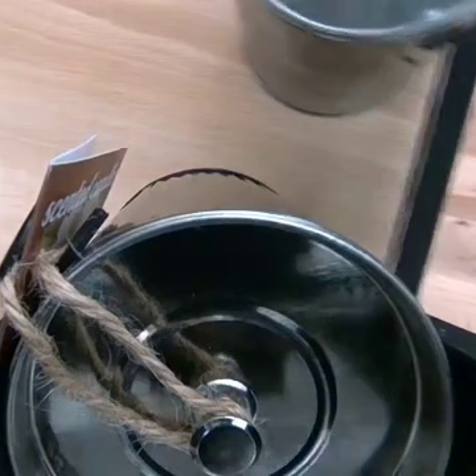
The gap between the jaw tips and the silver cup located at (224, 345) is about 31 mm.
